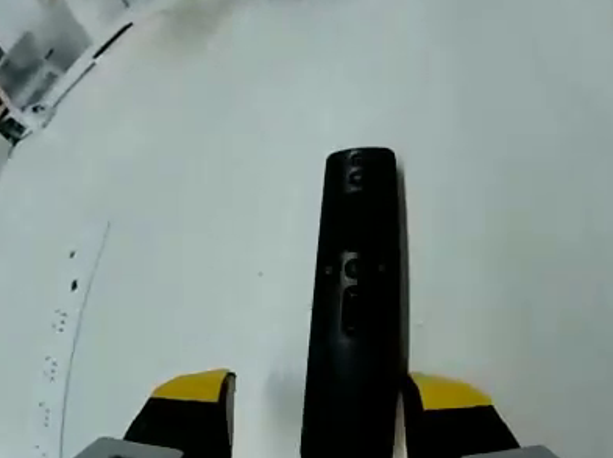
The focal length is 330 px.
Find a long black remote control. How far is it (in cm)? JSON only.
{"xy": [357, 354], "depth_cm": 12.1}
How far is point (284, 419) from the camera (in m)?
0.13
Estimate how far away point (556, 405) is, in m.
0.09
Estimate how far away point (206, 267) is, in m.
0.18
